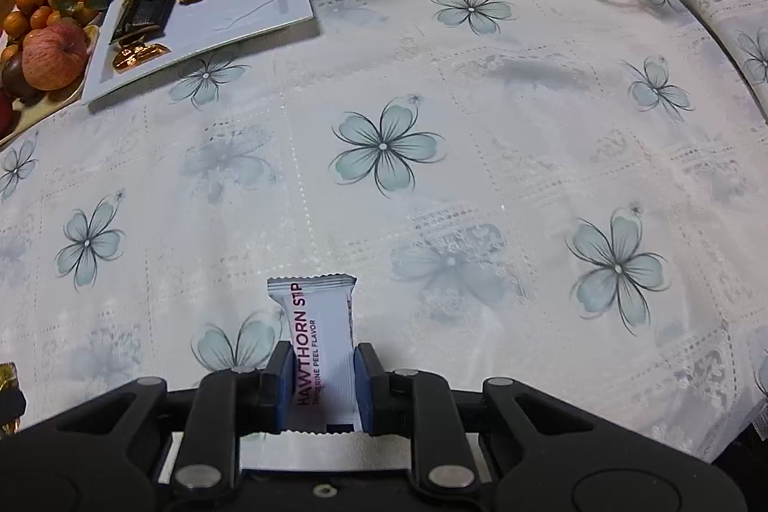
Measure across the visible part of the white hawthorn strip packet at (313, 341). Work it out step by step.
Real size ≈ 4.9 cm
Opposite edges: (311, 277), (318, 432)
Apparent size = sqrt((318 - 311)^2 + (432 - 277)^2) = 155 px
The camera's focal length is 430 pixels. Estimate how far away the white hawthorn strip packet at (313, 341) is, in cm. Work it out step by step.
Depth = focal length * real size / apparent size = 430 * 4.9 / 155 = 13.6 cm
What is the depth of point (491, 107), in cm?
29.6
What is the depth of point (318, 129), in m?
0.318
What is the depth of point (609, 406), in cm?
20.4
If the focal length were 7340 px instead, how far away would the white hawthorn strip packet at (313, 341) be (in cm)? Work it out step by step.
Depth = focal length * real size / apparent size = 7340 * 4.9 / 155 = 232.0 cm
